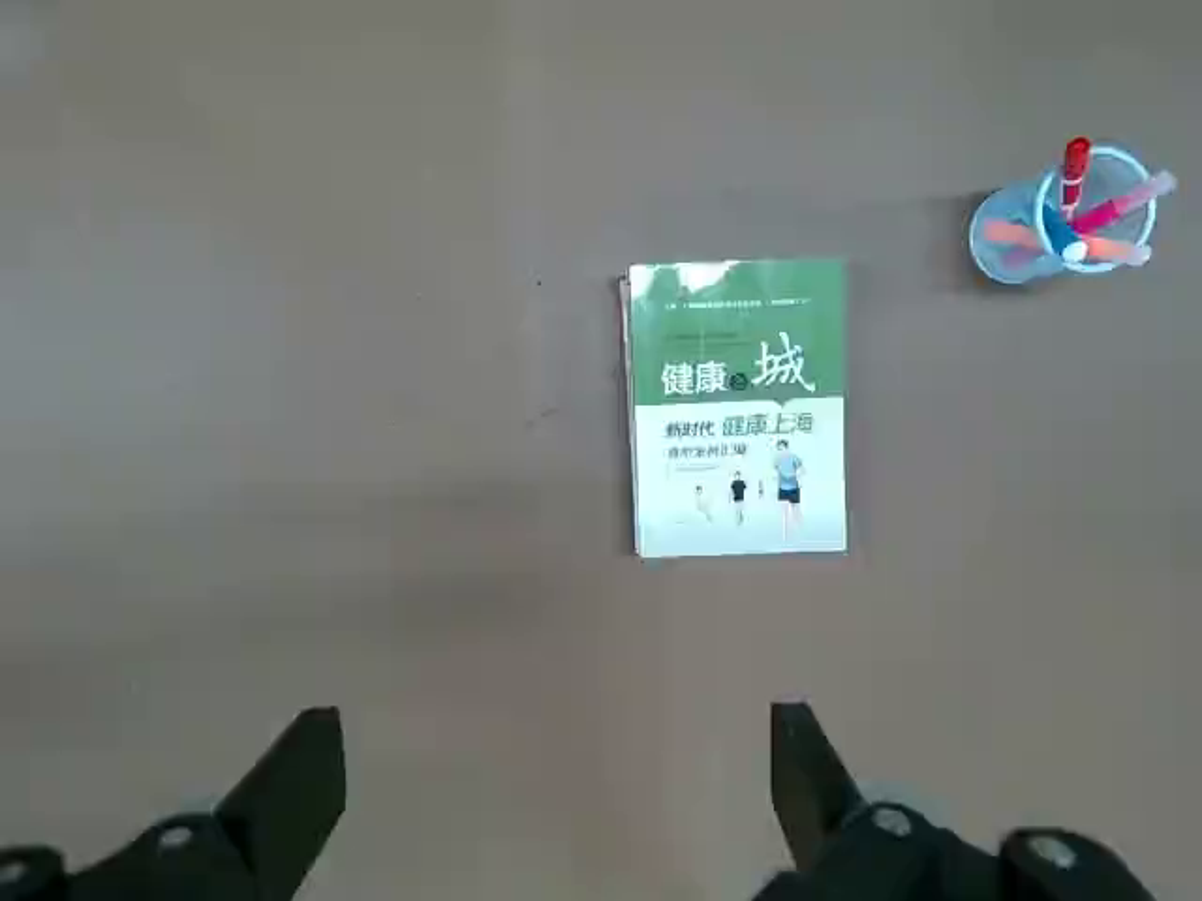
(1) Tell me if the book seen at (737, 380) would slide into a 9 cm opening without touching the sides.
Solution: no
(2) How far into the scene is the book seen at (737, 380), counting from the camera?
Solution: That's 593 mm.
